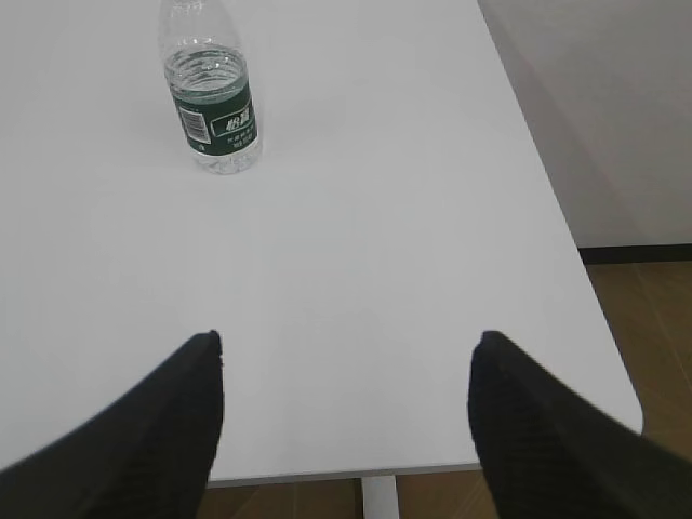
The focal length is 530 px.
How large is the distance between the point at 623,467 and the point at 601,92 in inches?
33.63

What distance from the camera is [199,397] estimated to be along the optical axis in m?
0.101

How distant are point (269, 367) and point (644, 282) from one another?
1.228 m

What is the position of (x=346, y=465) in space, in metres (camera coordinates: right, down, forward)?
(-0.001, 0.129, 0.304)

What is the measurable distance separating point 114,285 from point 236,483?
0.163 meters

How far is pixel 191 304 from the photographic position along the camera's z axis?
14.47 inches

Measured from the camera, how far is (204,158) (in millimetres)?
433

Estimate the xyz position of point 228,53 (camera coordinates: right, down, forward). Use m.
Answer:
(-0.085, -0.131, 0.377)

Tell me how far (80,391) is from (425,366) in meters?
0.214

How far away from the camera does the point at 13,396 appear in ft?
1.064

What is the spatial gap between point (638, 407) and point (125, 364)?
12.61 inches

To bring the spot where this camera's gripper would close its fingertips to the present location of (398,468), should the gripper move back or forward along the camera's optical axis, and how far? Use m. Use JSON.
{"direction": "forward", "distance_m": 0.184}

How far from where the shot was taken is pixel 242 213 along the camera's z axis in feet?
1.383

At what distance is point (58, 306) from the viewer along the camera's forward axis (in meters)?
0.364

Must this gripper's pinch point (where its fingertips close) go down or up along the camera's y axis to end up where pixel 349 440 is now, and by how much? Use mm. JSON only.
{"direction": "down", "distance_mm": 92}

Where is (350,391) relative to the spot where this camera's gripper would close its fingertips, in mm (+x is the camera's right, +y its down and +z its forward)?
(2, 69, 210)

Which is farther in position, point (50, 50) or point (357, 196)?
point (50, 50)

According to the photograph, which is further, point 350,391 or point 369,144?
point 369,144

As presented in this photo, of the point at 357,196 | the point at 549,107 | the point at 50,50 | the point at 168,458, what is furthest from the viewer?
the point at 549,107

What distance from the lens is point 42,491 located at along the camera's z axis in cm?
6.3

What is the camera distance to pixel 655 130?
0.877m

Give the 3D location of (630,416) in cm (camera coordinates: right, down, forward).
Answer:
(17.1, 10.8, 32.5)

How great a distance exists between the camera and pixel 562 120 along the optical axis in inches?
33.42

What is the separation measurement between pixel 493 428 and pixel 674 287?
1.410 metres

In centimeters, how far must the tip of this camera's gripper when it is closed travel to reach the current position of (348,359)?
23.0

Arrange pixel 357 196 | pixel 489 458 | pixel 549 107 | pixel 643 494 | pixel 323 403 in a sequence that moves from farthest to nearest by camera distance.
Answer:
pixel 549 107 → pixel 357 196 → pixel 323 403 → pixel 489 458 → pixel 643 494

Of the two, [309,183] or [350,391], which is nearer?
[350,391]
